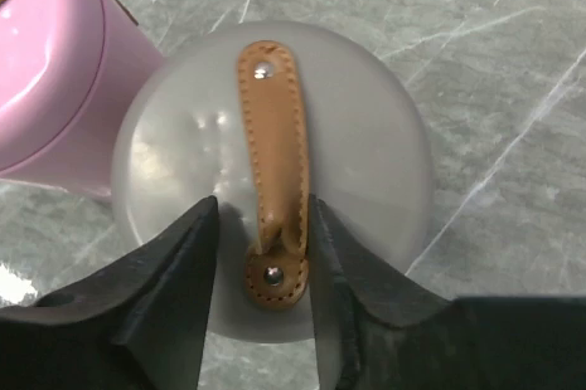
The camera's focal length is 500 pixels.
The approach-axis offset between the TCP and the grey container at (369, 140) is 2.0 cm.
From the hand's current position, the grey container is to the right.
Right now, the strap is 1.8 cm from the gripper tips.
